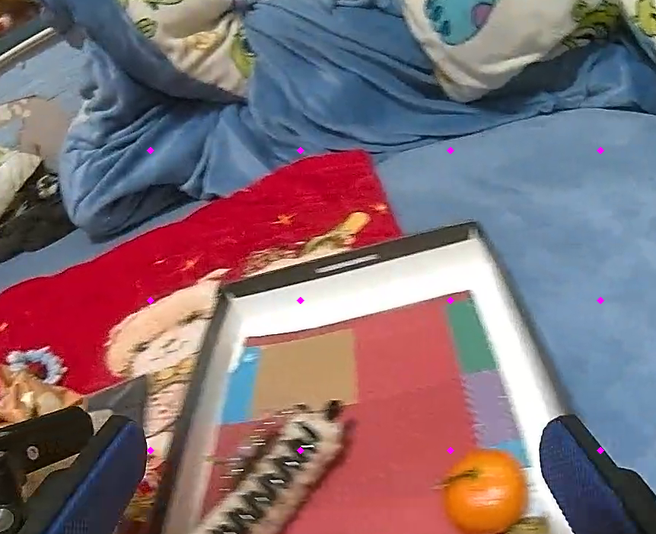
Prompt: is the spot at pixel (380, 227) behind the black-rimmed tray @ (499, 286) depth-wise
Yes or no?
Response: Yes.

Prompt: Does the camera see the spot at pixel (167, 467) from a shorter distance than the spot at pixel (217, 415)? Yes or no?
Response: Yes.

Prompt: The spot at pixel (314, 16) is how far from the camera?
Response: In this image, the depth of the spot at pixel (314, 16) is roughly 27.9 in.

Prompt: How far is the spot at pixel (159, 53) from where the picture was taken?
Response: The estimated depth of the spot at pixel (159, 53) from the camera is 25.5 in.

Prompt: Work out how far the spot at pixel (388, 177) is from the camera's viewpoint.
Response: Seen from the camera, the spot at pixel (388, 177) lies at a depth of 23.2 in.

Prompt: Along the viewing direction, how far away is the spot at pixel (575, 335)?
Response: In camera coordinates, the spot at pixel (575, 335) has a depth of 10.9 in.

